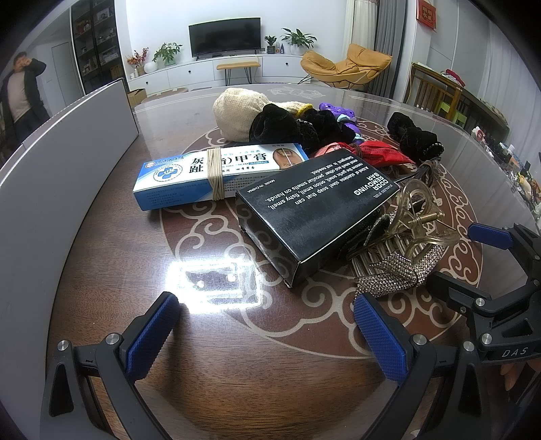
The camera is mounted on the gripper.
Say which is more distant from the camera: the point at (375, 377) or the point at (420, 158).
the point at (420, 158)
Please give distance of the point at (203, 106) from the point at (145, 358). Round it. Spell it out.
thirty-six centimetres
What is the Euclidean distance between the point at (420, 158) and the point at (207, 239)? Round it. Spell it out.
twenty-five centimetres
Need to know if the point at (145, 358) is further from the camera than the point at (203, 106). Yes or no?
no
